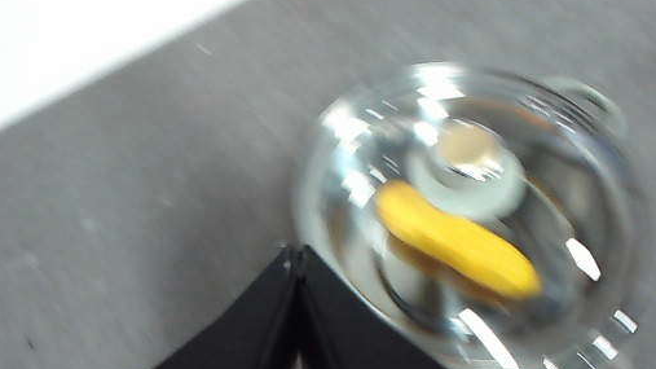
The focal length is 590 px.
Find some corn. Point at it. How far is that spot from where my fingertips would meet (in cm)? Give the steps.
Where the fingertips would meet: pixel (296, 265), depth ≈ 13.3 cm
Corn: pixel (458, 241), depth ≈ 46.8 cm
Forward = object depth − fingertip depth = 46.8 − 13.3 = 33.5 cm
Right of the fingertips ≈ 12.9 cm
Down from the fingertips ≈ 4.8 cm
Straight-line distance = √(forward² + right² + down²) = √(33.5² + 12.9² + 4.8²) = 36.2 cm
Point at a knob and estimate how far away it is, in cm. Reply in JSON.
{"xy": [467, 166], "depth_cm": 36.7}
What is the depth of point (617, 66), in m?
0.641
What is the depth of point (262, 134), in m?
0.655
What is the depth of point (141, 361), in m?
0.521
